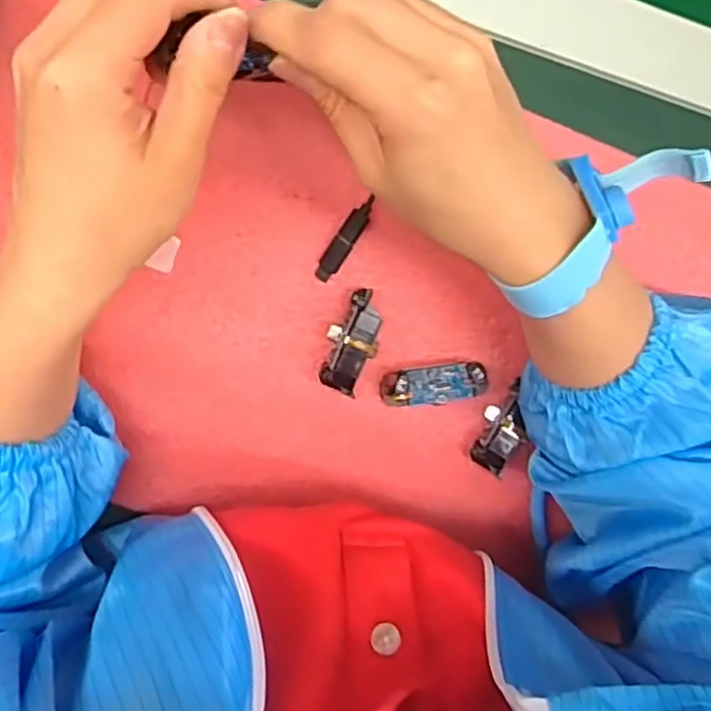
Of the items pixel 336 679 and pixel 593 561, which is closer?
pixel 336 679

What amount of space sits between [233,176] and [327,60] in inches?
5.74

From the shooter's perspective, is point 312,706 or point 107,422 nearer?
point 312,706

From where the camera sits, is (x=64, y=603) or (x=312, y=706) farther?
(x=64, y=603)

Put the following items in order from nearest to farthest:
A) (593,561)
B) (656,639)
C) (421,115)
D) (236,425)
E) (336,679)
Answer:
(421,115) < (336,679) < (656,639) < (593,561) < (236,425)

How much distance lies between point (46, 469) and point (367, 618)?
14.3 centimetres

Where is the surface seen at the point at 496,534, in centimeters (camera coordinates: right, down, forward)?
(8.3, 10.5, 41.1)

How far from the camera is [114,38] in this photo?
0.681ft

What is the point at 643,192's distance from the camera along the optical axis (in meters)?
0.39

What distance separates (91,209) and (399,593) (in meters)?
0.19

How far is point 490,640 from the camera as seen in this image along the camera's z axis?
0.845 ft

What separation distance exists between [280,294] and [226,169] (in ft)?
0.23

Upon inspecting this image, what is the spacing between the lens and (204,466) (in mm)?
377

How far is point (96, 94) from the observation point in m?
0.21

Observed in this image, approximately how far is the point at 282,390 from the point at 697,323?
0.677 ft

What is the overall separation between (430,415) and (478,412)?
0.090 feet

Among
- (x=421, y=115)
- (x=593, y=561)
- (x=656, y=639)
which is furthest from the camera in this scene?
(x=593, y=561)

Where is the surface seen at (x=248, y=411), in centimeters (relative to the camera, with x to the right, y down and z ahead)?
(-5.8, 3.0, 37.5)

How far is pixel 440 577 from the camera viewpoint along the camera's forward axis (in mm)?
297

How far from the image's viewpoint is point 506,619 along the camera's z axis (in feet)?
0.91

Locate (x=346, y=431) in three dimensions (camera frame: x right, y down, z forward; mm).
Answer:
(-5, 42, 386)

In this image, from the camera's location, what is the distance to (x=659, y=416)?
30.2 centimetres

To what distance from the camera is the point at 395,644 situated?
0.28 m
